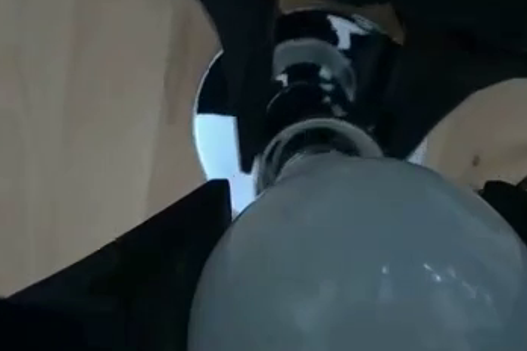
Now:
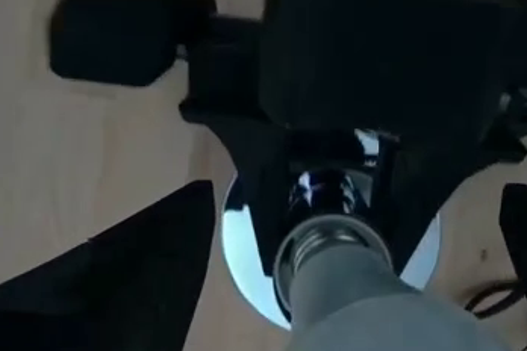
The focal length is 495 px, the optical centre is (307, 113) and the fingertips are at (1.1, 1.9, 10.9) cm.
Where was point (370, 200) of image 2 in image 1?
[355, 104]
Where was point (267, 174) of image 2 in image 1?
[253, 63]
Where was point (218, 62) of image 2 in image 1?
out of view
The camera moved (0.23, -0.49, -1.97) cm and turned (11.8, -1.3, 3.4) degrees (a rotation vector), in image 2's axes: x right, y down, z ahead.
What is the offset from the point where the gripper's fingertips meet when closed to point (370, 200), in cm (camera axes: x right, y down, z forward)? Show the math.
In image 1: (355, 104)
Lens distortion: small
Without the rotation = (355, 104) rotated by (-11.8, 1.3, -3.4) degrees = (370, 204)
Parallax in y = 204 - 200 = 4 px, too small to triangulate
Depth ≈ 18.7 cm
Right of the camera = (x - centre x) * depth / focal length = (370 - 307) * 18.7 / 495 = 2.4 cm
Down from the camera = (y - centre y) * depth / focal length = (200 - 113) * 18.7 / 495 = 3.3 cm
From the fingertips = (right, down, depth) - fingertips = (2.4, 3.3, 18.7) - (1.1, 1.9, 10.9) = (1.3, 1.4, 7.8) cm
Between the fingers? no
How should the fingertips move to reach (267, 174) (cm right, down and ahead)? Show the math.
In image 1: (253, 63)
Lens distortion: small
Without the rotation = (253, 63) rotated by (-11.8, 1.3, -3.4) degrees = (264, 168)
Parallax in y = 168 - 174 = -6 px, too small to triangulate
Depth ≈ 17.2 cm
Right of the camera = (x - centre x) * depth / focal length = (267 - 307) * 17.2 / 495 = -1.4 cm
Down from the camera = (y - centre y) * depth / focal length = (174 - 113) * 17.2 / 495 = 2.1 cm
From the fingertips = (right, down, depth) - fingertips = (-1.4, 2.1, 17.2) - (1.1, 1.9, 10.9) = (-2.5, 0.2, 6.3) cm
Between the fingers? no
